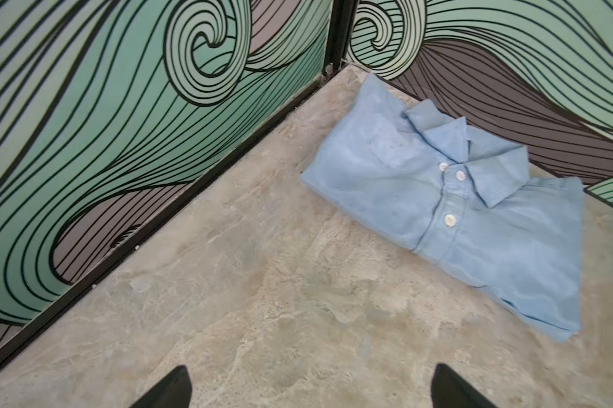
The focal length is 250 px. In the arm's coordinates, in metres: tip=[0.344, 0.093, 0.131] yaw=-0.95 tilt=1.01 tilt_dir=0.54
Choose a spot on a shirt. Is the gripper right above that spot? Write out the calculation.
Shirt: pixel (462, 217)
Where the gripper would land: (288, 383)
Error right in the picture: about 0.169 m
Error up in the picture: about 0.135 m
Picture right, in the arm's axes = (cos(yaw), sin(yaw)) = (cos(-0.95), sin(-0.95)) = (0.582, -0.813)
Picture up, in the arm's axes = (-sin(yaw), cos(yaw)) = (0.813, 0.582)
Move = error right * picture right + error up * picture up = 0.169 * (0.582, -0.813) + 0.135 * (0.813, 0.582) = (0.208, -0.059) m
Goal = tip + move = (0.344, 0.093) + (0.208, -0.059) = (0.552, 0.034) m
Distance to move = sqrt(0.208^2 + (-0.059)^2) = 0.216 m
Lined up (within 0.02 m)? 0.216 >= 0.02, so no
